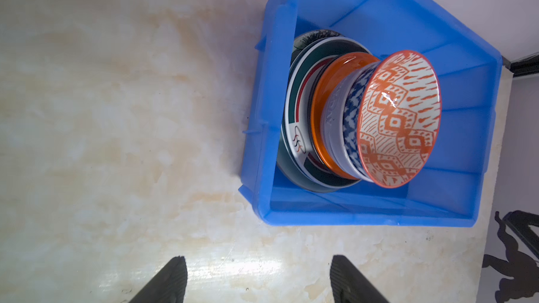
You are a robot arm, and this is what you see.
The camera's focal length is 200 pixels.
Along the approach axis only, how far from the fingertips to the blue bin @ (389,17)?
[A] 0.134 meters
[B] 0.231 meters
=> B
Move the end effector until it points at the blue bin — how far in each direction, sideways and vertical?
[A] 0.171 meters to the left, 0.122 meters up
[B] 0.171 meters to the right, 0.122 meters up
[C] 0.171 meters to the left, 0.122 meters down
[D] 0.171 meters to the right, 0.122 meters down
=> B
